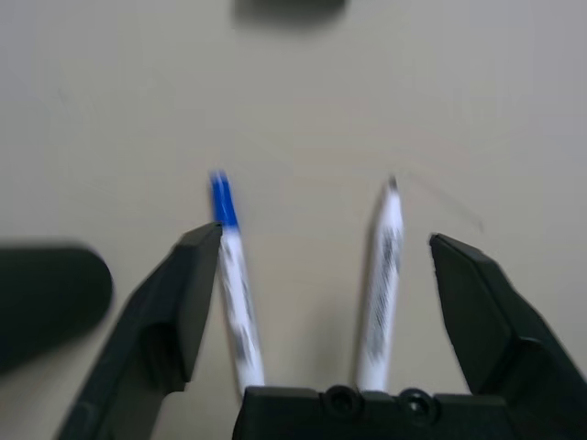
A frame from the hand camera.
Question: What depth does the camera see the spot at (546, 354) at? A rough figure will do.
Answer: 0.07 m

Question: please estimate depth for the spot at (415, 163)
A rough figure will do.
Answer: 0.21 m

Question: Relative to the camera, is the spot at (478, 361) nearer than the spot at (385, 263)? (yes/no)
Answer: Yes

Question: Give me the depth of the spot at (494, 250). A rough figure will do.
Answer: 0.20 m

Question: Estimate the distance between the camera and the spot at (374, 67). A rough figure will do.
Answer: 0.21 m

